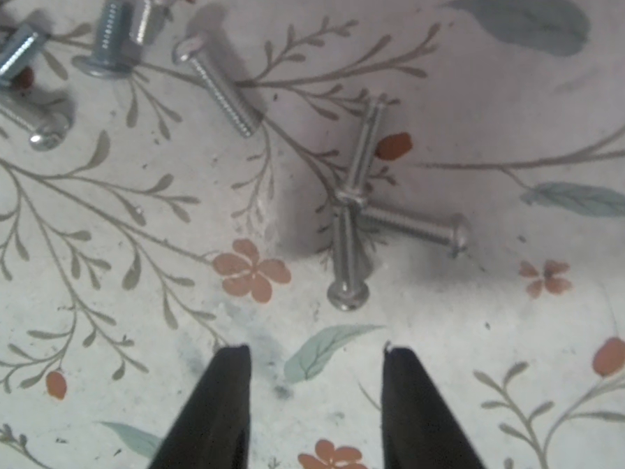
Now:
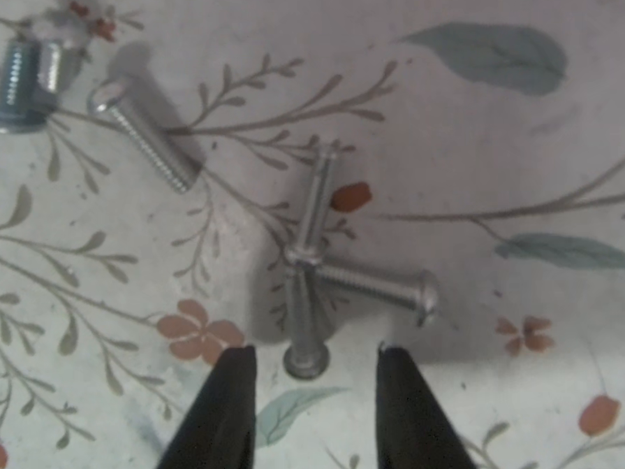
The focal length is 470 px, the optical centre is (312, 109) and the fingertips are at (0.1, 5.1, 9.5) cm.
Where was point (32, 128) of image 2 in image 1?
[119, 77]
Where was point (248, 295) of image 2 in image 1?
[297, 235]
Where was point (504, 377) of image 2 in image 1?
[525, 317]
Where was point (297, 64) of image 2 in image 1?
[352, 25]
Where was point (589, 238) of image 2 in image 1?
[606, 188]
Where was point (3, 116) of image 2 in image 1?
[98, 62]
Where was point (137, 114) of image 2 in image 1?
[212, 65]
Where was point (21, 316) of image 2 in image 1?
[91, 252]
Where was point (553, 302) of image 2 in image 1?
[572, 247]
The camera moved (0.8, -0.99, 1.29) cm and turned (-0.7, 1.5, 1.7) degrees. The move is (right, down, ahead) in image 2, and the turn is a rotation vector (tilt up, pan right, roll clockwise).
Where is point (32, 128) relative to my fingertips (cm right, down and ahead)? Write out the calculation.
In image 1: (119, 77)
Lens distortion: small
Corrected for the turn = (119, 77) rotated by (0.7, -1.5, -1.7) degrees = (103, 77)
Disparity in x = 103 − 32 = 71 px
Pixels from centre = 103 − 312 = -209 px
Depth = (focal length × move right − pixels from centre × move ahead) ÷ disparity = (470 × 0.8 − (-209) × 1.29) ÷ 71 = (376 − (-269.61)) ÷ 71 = 645.61 ÷ 71 = 9.1 cm
Right of the camera = (x − centre x) × depth ÷ focal length = (32 − 312) × 9.1 ÷ 470 = -5.4 cm
Down from the camera = (y − centre y) × depth ÷ focal length = (128 − 109) × 9.1 ÷ 470 = 0.4 cm
Offset = (right, down, depth) − fingertips = (-5.4, 0.4, 9.1) − (0.1, 5.1, 9.5) = (-5.5, -4.7, -0.4) cm
Would the fingertips close on that exact spot? no
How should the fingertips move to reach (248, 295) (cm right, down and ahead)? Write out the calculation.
In image 1: (297, 235)
Lens distortion: small
Corrected for the turn = (297, 235) rotated by (0.7, -1.5, -1.7) degrees = (288, 230)
Disparity in y = 230 − 295 = -65 px
Pixels from centre = 230 − 109 = 121 px
Depth = (focal length × move down − pixels from centre × move ahead) ÷ disparity = (470 × (-0.99) − 121 × 1.29) ÷ (-65) = (-465.3 − 156.09) ÷ (-65) = -621.39 ÷ (-65) = 9.6 cm
Right of the camera ≈ -1.3 cm
Down from the camera ≈ 3.5 cm
Offset = (right, down, depth) − fingertips = (-1.3, 3.5, 9.6) − (0.1, 5.1, 9.5) = (-1.4, -1.6, 0.1) cm
Would the fingertips close on that exact spot? maybe
